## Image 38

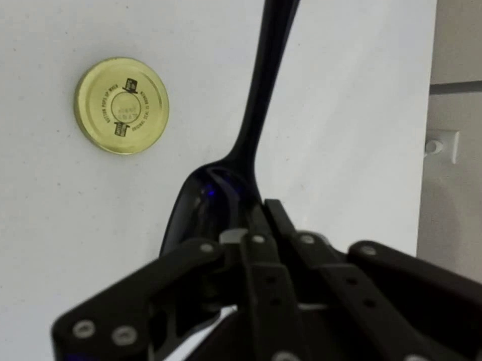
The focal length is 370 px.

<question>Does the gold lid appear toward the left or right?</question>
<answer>Left</answer>
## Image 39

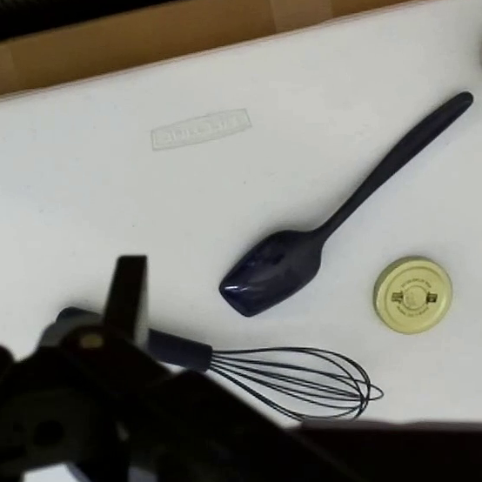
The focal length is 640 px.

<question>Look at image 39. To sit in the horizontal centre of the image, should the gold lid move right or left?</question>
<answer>Left</answer>
